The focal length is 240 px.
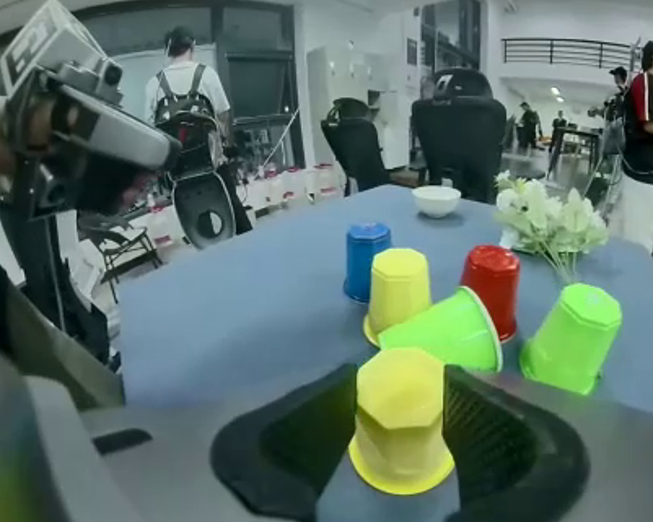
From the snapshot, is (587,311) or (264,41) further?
(264,41)

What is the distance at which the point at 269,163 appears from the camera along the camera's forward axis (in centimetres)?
314.0

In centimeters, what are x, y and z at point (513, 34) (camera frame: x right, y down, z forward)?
(311.8, -430.6, 259.0)

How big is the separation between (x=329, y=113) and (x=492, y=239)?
4.384 feet

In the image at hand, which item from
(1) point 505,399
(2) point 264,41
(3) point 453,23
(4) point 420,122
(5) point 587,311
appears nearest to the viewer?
(1) point 505,399

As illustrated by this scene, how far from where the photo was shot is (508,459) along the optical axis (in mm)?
52

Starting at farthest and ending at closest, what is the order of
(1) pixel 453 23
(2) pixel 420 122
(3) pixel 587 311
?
(1) pixel 453 23 → (2) pixel 420 122 → (3) pixel 587 311

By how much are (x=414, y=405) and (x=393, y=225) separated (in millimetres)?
392

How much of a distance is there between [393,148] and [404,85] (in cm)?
129.0

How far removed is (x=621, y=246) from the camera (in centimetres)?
24.1

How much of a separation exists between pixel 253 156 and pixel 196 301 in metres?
3.08

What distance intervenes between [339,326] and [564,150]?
14.526ft

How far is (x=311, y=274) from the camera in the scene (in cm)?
35.8

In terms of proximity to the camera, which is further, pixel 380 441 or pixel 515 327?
pixel 515 327

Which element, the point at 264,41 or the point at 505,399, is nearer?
the point at 505,399

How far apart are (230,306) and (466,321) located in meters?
0.28

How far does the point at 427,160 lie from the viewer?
1.12m

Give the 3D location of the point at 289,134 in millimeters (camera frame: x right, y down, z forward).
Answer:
(-559, -1662, 3126)

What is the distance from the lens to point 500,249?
18.7 centimetres

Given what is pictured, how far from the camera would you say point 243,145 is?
114.33 inches

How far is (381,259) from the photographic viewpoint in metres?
0.21

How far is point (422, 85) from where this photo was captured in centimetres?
354.6

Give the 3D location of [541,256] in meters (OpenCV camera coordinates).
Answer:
(0.325, -0.004, 0.281)
